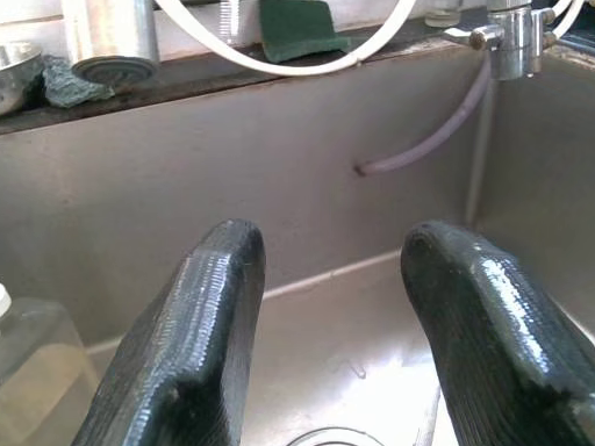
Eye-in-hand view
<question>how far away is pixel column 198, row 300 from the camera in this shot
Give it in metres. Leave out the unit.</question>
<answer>0.066</answer>
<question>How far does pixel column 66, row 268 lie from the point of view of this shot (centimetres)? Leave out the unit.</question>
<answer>36.8</answer>
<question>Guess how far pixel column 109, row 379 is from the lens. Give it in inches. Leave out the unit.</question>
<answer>2.4</answer>
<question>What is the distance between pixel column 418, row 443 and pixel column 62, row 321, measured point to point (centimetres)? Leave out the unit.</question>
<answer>27.6</answer>
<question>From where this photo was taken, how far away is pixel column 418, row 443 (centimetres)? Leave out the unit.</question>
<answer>35.9</answer>
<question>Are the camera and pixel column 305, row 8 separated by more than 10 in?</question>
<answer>Yes.</answer>
